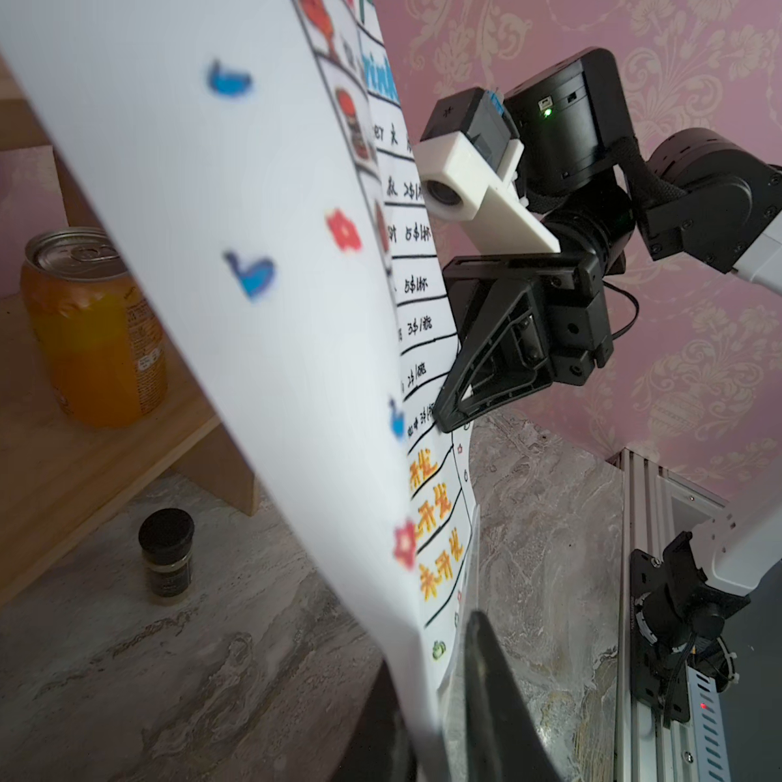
For the fingertips to be even with the orange can at column 94, row 321, the arm must advance 17.5cm.
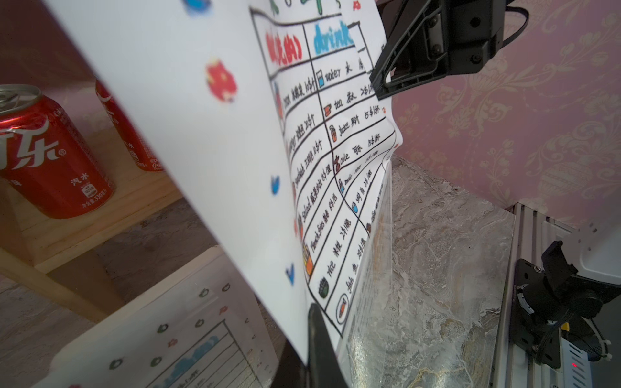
For the fingertips to be even with the red cola can at column 50, row 167, the arm must advance 12.3cm.
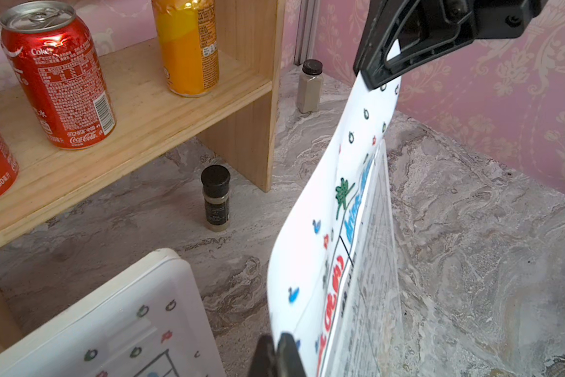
For the fingertips to be even with the small black-lidded jar at column 216, row 175, the arm must advance 34.9cm.
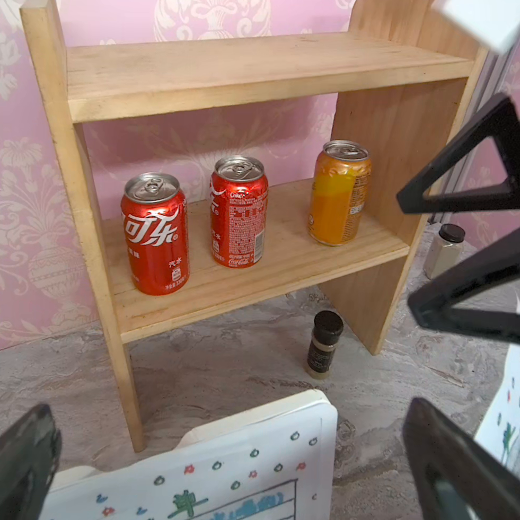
For the fingertips to be even with the small black-lidded jar at column 328, row 325, the arm must advance 32.3cm.
